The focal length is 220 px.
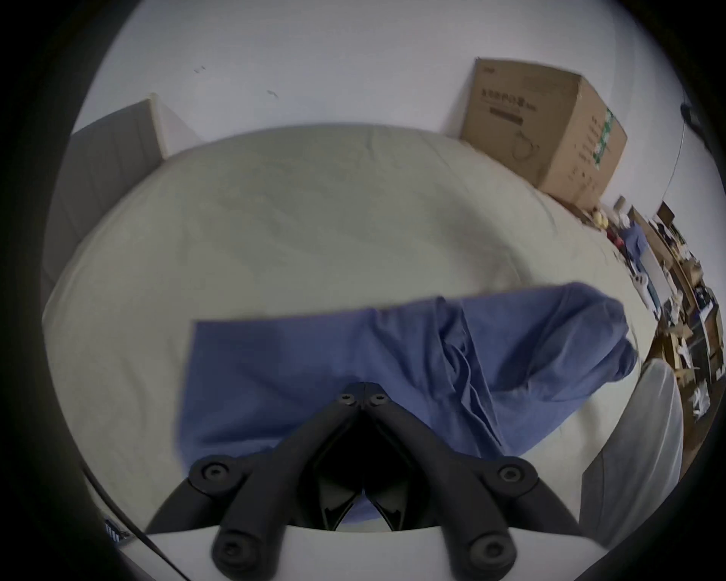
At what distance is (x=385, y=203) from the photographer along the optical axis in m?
0.296

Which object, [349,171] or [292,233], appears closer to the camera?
[292,233]

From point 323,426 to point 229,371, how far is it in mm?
100

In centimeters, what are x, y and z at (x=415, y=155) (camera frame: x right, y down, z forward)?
(13.4, -34.8, 47.7)

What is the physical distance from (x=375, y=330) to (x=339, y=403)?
76 mm

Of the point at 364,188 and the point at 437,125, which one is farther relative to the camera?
the point at 437,125

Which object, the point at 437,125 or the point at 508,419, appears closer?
the point at 508,419

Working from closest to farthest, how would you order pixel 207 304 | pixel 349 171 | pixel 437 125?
1. pixel 207 304
2. pixel 349 171
3. pixel 437 125

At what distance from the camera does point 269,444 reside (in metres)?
0.102

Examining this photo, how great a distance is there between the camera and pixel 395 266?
218 millimetres

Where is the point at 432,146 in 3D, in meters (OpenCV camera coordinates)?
(0.230, -0.474, 0.585)

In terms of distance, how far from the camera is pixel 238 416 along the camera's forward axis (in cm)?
11.0

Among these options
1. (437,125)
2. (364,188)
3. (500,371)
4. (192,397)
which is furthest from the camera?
(437,125)

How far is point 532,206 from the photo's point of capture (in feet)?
1.298

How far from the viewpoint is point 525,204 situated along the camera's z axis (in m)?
0.396

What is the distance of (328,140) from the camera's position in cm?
52.2

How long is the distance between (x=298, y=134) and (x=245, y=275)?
0.653 meters

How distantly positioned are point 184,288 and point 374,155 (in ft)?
1.505

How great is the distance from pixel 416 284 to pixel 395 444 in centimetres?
15.8

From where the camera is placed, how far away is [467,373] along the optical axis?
0.449 ft

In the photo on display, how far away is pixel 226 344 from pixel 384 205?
260 millimetres

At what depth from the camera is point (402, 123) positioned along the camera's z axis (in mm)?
814

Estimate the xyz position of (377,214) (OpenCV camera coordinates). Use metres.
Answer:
(0.020, -0.102, 0.276)
